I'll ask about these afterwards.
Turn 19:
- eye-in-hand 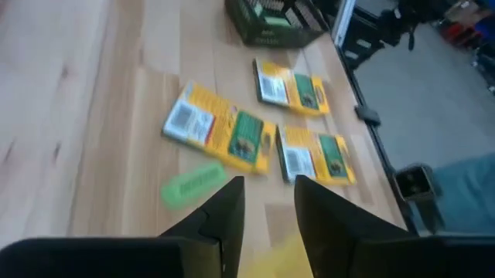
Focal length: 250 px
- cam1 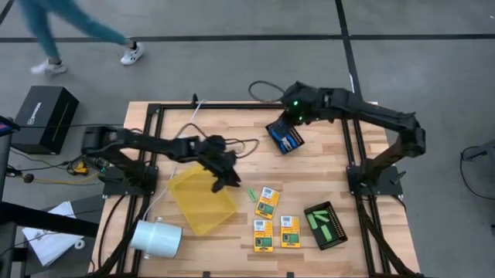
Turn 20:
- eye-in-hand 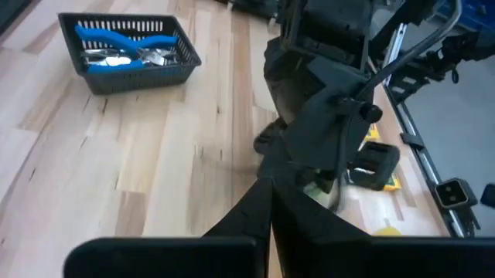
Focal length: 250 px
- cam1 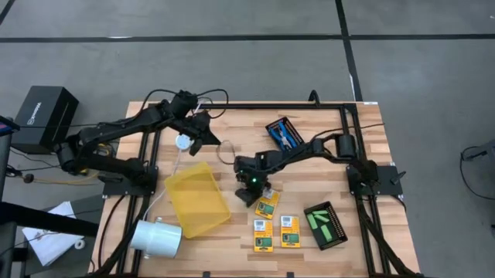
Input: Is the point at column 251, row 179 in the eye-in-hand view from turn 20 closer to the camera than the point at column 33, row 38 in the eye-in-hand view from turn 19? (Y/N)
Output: N
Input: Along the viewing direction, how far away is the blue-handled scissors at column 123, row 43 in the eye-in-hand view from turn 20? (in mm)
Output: 332 mm
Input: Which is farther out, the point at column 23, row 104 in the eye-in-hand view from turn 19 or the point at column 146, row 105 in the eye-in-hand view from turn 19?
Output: the point at column 146, row 105 in the eye-in-hand view from turn 19
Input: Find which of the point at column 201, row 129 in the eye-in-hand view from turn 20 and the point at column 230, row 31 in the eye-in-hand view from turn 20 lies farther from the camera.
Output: the point at column 230, row 31 in the eye-in-hand view from turn 20
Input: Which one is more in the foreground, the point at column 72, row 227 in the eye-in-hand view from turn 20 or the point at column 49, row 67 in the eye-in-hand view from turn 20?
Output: the point at column 72, row 227 in the eye-in-hand view from turn 20
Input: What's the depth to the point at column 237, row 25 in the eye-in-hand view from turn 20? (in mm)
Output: 545 mm
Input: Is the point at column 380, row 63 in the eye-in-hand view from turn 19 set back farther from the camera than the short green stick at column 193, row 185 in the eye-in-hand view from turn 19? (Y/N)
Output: Y
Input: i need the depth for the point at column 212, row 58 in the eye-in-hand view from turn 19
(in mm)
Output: 321 mm
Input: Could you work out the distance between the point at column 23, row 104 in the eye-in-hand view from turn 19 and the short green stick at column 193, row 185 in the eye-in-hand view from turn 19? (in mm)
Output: 148 mm
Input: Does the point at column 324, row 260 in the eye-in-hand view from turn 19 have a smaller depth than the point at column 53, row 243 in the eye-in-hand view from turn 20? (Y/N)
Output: Y
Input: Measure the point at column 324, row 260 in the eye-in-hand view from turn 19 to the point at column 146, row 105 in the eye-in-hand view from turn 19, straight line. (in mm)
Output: 221 mm
